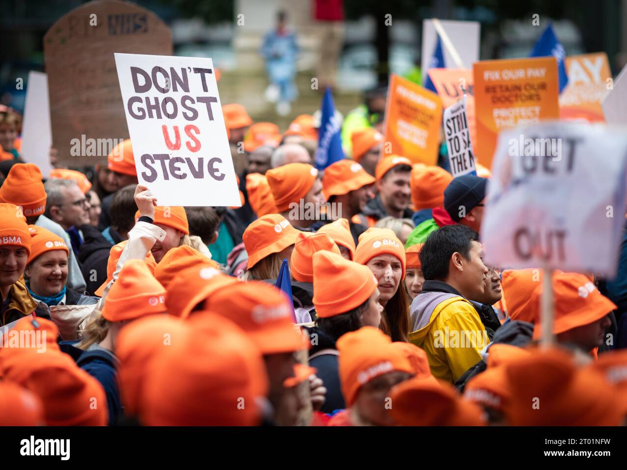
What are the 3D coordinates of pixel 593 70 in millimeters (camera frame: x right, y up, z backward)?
(3544, 2080, -10923)

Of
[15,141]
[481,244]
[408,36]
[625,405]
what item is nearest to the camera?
[625,405]

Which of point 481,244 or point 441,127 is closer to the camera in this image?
point 481,244

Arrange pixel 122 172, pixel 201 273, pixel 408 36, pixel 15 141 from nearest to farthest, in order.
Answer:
pixel 201 273 < pixel 122 172 < pixel 15 141 < pixel 408 36

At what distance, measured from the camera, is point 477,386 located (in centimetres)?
328

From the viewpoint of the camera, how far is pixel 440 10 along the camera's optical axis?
1724 centimetres

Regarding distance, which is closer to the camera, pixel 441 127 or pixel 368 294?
pixel 368 294

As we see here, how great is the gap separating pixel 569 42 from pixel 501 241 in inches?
1243

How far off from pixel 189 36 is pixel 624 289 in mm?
30082

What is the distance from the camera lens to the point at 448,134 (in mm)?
7525

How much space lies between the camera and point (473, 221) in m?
6.24

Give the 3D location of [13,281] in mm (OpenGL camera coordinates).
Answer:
(-1869, -289, -5383)

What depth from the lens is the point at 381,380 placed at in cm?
350

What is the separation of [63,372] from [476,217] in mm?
3803

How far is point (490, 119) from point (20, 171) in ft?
13.6

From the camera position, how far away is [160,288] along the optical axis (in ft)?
13.4

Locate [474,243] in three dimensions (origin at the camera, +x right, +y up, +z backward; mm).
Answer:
(983, -52, -5268)

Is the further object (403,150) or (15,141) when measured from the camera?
(15,141)

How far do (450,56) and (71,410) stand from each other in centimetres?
813

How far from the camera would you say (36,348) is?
3.71m

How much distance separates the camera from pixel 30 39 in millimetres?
34867

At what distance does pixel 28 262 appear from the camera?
19.0 ft

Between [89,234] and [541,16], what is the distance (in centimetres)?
2070
